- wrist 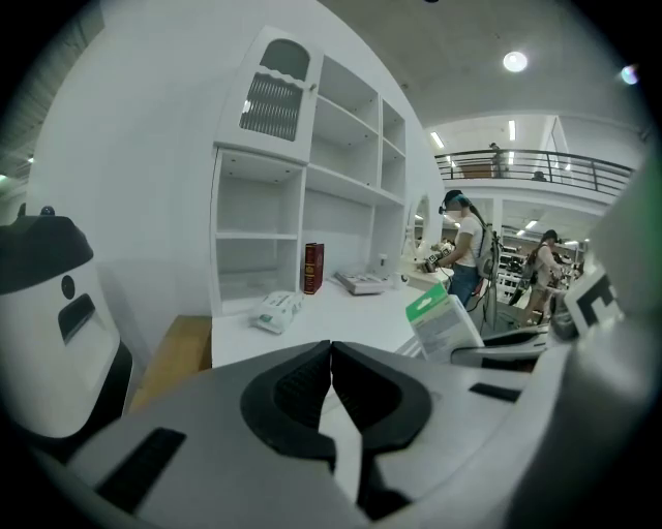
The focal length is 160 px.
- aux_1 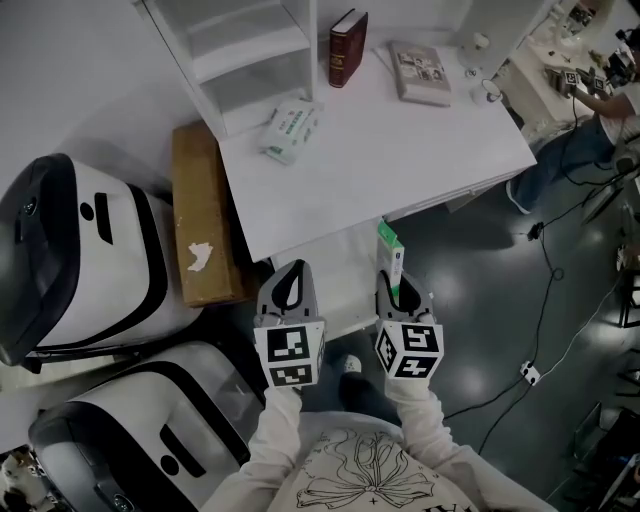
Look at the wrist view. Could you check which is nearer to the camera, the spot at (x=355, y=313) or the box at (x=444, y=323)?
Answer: the box at (x=444, y=323)
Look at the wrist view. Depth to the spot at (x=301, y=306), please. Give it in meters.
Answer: 0.571 m
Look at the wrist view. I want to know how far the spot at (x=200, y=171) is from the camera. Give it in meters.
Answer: 0.469 m
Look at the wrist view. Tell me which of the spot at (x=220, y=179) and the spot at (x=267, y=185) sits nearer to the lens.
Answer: the spot at (x=220, y=179)
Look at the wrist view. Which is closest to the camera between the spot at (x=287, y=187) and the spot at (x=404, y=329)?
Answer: the spot at (x=404, y=329)
